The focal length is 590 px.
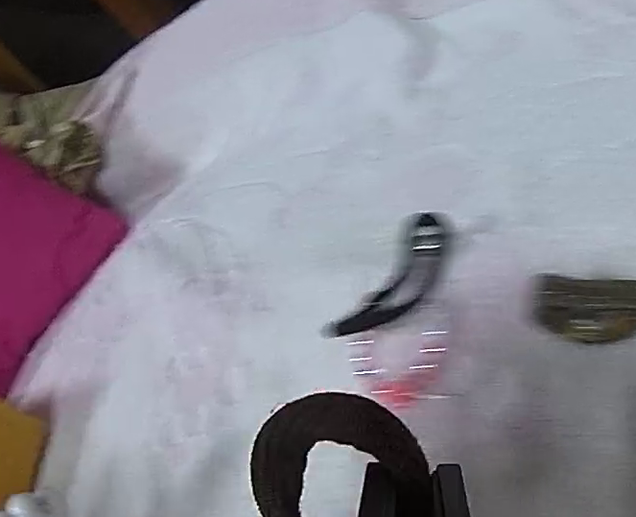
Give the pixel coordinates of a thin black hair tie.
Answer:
(400,279)

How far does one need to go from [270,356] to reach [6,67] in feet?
3.422

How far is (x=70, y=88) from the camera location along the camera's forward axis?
3.143 feet

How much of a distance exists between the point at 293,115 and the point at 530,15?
0.216 m

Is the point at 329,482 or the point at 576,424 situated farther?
the point at 329,482

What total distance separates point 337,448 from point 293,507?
0.340 feet

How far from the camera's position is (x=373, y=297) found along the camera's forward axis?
0.264 metres

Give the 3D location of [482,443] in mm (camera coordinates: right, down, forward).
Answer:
(55, 63, 187)

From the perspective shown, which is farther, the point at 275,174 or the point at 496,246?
the point at 275,174

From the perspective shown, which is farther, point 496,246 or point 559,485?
point 496,246

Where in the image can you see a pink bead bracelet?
[400, 365]

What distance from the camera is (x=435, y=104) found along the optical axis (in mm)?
348

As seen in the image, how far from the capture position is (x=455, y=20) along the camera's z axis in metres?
0.415

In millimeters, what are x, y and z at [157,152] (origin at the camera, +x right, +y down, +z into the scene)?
(-180, -119, 637)

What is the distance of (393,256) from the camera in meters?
0.278

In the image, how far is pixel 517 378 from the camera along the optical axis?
0.193 meters

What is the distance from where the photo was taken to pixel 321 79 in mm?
483

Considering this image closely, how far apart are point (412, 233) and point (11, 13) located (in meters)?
1.019

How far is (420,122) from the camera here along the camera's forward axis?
34.6 cm
